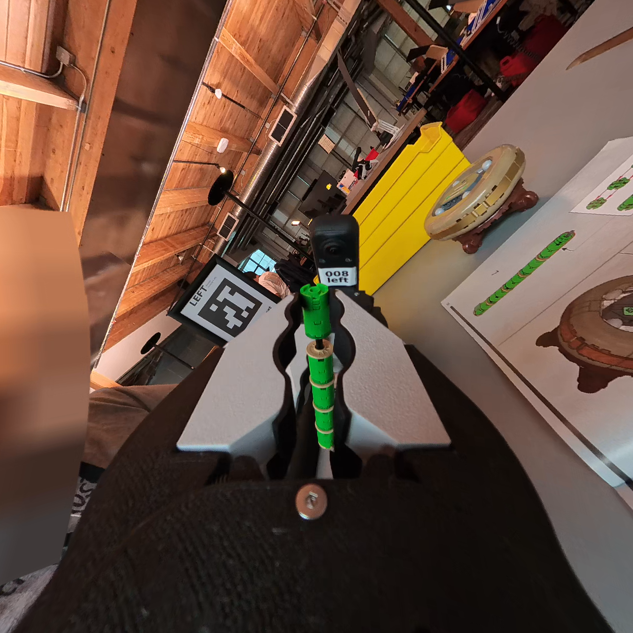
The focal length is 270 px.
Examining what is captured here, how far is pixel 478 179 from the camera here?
0.254 m

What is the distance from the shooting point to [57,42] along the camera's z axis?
221.7 centimetres

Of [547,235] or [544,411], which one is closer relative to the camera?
[544,411]

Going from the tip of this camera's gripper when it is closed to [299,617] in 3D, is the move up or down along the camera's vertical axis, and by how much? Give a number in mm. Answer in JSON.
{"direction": "down", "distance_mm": 56}

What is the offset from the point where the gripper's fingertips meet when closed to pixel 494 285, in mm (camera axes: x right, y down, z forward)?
(152, -13, 72)

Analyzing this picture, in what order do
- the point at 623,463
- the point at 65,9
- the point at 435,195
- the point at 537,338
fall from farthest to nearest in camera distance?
1. the point at 65,9
2. the point at 435,195
3. the point at 537,338
4. the point at 623,463

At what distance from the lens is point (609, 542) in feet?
0.312

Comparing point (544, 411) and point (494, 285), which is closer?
point (544, 411)

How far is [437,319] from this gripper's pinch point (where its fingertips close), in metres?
0.167

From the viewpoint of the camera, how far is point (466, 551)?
44mm

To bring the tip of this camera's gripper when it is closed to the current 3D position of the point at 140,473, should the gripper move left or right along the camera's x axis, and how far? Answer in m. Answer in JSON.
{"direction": "left", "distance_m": 0.037}

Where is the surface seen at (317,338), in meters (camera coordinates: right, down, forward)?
(0.001, 0.013, 0.154)

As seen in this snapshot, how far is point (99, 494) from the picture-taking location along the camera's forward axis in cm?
5.5

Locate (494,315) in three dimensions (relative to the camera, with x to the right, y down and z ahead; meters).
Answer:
(0.138, -0.001, 0.205)

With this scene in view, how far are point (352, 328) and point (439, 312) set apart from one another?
202 millimetres

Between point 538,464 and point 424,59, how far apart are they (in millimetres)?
6687

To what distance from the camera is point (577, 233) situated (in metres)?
0.186

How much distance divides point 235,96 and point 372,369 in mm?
6392

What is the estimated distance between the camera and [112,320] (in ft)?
12.592

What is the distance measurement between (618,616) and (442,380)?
3.77 inches

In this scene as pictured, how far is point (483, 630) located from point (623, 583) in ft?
0.339

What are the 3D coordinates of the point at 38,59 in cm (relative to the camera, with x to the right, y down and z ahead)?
(-227.4, -210.4, 217.2)

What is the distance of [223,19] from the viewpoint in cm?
208.9

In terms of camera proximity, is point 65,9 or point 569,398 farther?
point 65,9

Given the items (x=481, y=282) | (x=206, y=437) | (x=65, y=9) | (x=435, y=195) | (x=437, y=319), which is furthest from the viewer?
(x=65, y=9)

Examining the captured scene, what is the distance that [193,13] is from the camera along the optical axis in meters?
2.083

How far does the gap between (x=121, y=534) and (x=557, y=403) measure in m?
0.168
